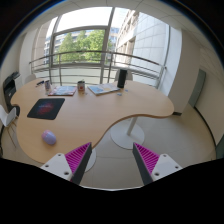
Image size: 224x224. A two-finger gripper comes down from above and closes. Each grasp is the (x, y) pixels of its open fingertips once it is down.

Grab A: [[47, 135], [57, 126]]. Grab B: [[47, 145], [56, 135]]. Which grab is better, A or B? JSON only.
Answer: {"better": "B", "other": "finger_hits_object"}

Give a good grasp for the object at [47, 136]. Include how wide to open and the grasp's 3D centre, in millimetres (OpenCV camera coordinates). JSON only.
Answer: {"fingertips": [[44, 143], [53, 132]], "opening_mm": 84, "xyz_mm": [-320, 133, 341]}

